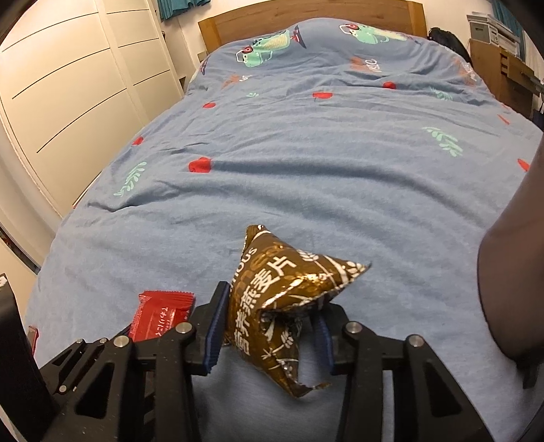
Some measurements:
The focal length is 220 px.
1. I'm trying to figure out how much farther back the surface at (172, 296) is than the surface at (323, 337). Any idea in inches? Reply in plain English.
2.9 inches farther.
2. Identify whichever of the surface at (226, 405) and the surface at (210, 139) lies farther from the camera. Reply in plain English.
the surface at (210, 139)
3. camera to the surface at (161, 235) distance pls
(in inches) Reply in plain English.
Roughly 8.1 inches.
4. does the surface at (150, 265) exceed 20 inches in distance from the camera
no
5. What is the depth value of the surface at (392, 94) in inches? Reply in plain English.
Approximately 14.7 inches.
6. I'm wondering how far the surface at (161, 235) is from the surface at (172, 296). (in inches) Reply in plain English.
Best guess: 3.2 inches.
